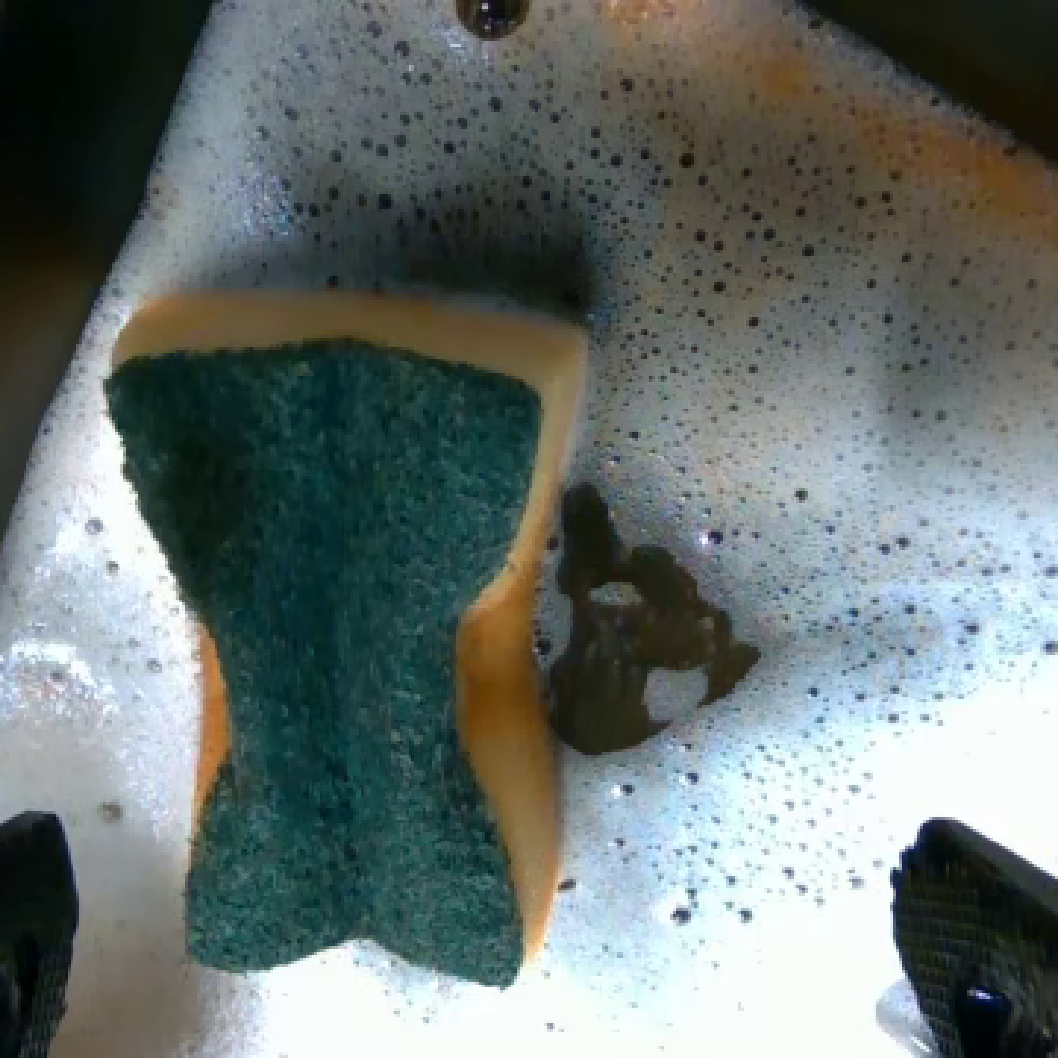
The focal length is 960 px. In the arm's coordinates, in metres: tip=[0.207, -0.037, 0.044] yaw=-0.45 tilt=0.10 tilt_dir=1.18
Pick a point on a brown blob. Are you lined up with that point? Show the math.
Brown blob: pixel (633, 653)
Where the gripper would land: (478, 735)
Offset right in the picture ≈ 0.024 m
Offset up in the picture ≈ -0.003 m
Picture right, in the arm's axes = (cos(yaw), sin(yaw)) = (cos(-0.45), sin(-0.45)) = (0.900, -0.435)
Picture up, in the arm's axes = (-sin(yaw), cos(yaw)) = (0.435, 0.900)
Move = offset right × picture right + offset up × picture up = 0.024 × (0.900, -0.435) + (-0.003) × (0.435, 0.900) = (0.020, -0.013) m
Goal = tip + move = (0.207, -0.037) + (0.020, -0.013) = (0.227, -0.050) m
Distance to move = √(0.020² + (-0.013)²) = 0.024 m
Lined up (within 0.02 m)? 0.024 ≥ 0.02, so no
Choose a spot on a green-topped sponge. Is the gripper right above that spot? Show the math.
Green-topped sponge: pixel (348, 662)
Where the gripper would land: (478, 735)
Offset right in the picture ≈ -0.016 m
Offset up in the picture ≈ 0.010 m
Picture right, in the arm's axes = (cos(yaw), sin(yaw)) = (cos(-0.45), sin(-0.45)) = (0.900, -0.435)
Picture up, in the arm's axes = (-sin(yaw), cos(yaw)) = (0.435, 0.900)
Move = offset right × picture right + offset up × picture up = -0.016 × (0.900, -0.435) + 0.010 × (0.435, 0.900) = (-0.010, 0.016) m
Goal = tip + move = (0.207, -0.037) + (-0.010, 0.016) = (0.197, -0.021) m
Distance to move = √((-0.010)² + 0.016²) = 0.019 m
Lined up (within 0.02 m)? 0.019 < 0.02, so yes
